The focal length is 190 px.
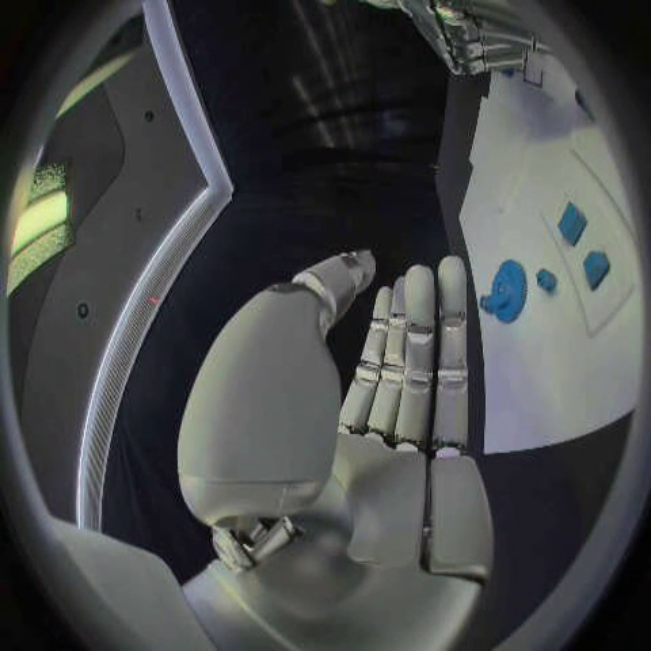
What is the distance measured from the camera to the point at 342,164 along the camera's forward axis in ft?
3.598

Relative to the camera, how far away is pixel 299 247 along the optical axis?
3.036ft

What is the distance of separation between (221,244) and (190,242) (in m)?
0.290

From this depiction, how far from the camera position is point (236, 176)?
1324 millimetres

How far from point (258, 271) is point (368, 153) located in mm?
923

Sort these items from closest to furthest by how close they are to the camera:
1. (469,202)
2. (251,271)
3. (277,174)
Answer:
(469,202)
(251,271)
(277,174)

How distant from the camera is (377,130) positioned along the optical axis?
34.02 inches

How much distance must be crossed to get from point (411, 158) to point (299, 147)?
0.771 metres

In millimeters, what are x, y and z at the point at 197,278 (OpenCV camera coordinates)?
(-822, -234, 980)

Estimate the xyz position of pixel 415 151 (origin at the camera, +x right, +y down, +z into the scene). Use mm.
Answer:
(548, -865, 871)

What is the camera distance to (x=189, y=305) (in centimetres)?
90.1

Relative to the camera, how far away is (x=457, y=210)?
1.169 feet

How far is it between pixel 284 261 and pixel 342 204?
18.11 inches

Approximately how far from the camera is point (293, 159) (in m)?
1.148

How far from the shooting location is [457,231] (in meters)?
0.361

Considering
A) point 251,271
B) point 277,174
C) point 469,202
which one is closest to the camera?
point 469,202

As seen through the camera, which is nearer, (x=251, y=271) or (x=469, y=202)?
(x=469, y=202)

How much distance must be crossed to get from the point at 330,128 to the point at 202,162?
3.438 feet

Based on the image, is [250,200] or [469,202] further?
[250,200]

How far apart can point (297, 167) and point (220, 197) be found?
67.1 cm

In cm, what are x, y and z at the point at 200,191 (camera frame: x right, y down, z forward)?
(-100.6, -84.2, 110.3)

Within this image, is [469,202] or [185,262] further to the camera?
[185,262]

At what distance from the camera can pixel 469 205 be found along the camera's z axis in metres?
0.278
